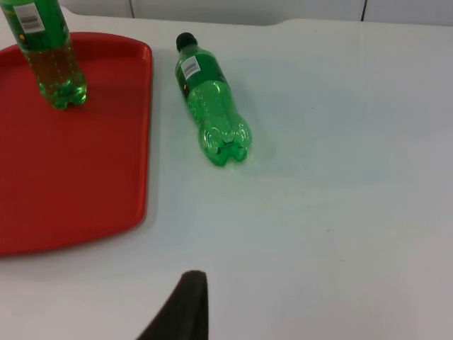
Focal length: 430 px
The bottle at pixel 224,131: how wide? Use cm.
5.6 centimeters.
What is the depth value of the bottle at pixel 224,131? Use cm.
48.7 centimeters.
How far does the camera sit from the tray? Use cm.
52.8 centimeters.
